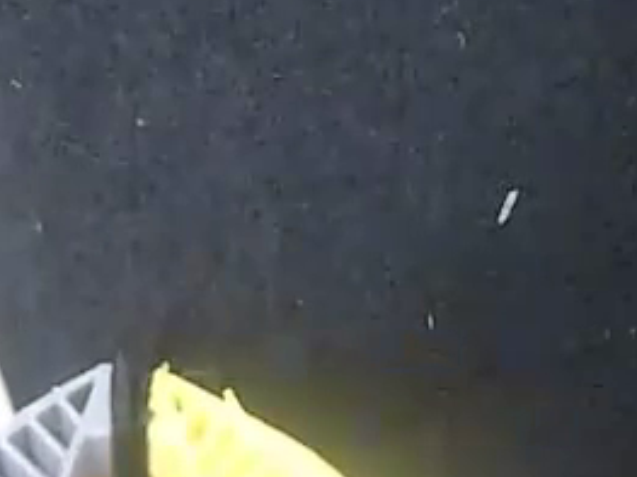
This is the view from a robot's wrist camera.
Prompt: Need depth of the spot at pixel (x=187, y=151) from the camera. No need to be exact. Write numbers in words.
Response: Thirteen centimetres.

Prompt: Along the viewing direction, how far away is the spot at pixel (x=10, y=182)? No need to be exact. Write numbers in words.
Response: Thirteen centimetres.

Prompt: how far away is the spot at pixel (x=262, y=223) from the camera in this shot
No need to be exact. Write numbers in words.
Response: Thirteen centimetres.

